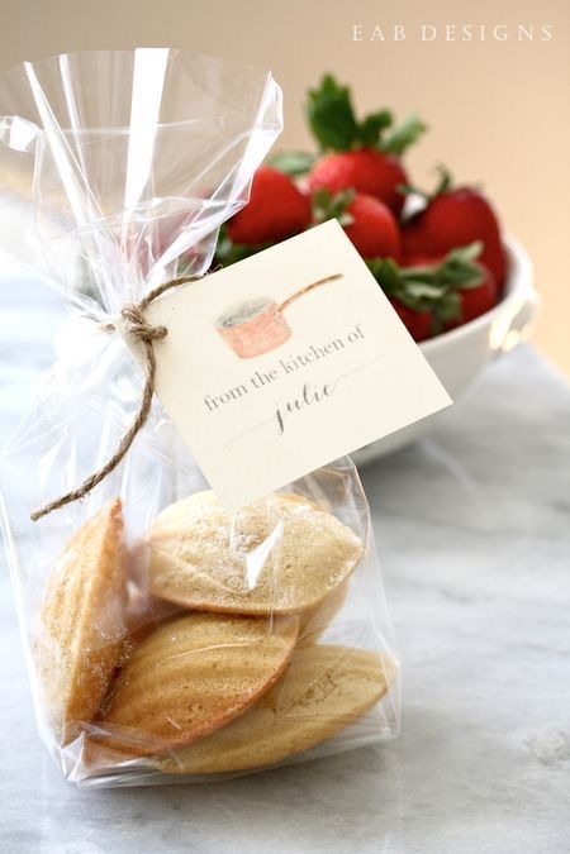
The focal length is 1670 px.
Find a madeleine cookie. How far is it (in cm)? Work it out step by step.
Location: (82, 623)
Opposite edges: (62, 744), (105, 506)
Apparent size = sqrt((105 - 62)^2 + (744 - 506)^2) = 242 px
True size: about 6.4 cm
Distance from the camera = focal length * true size / apparent size = 1670 * 6.4 / 242 = 44.2 cm
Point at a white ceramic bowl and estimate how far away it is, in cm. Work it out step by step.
Location: (470, 347)
Opposite edges: (364, 463), (531, 263)
Apparent size = sqrt((531 - 364)^2 + (463 - 263)^2) = 261 px
True size: about 9.5 cm
Distance from the camera = focal length * true size / apparent size = 1670 * 9.5 / 261 = 60.8 cm
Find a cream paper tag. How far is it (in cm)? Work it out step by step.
Location: (286, 365)
Opposite edges: (162, 402), (403, 327)
Apparent size = sqrt((403 - 162)^2 + (402 - 327)^2) = 252 px
True size: about 6.8 cm
Distance from the camera = focal length * true size / apparent size = 1670 * 6.8 / 252 = 45.1 cm
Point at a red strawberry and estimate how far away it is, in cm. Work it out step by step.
Location: (457, 228)
Opposite edges: (412, 218), (500, 241)
Apparent size = sqrt((500 - 412)^2 + (241 - 218)^2) = 91 px
True size: about 3.7 cm
Distance from the camera = focal length * true size / apparent size = 1670 * 3.7 / 91 = 67.9 cm
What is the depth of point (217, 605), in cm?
44.3
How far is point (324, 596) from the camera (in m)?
0.449
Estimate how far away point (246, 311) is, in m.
0.449
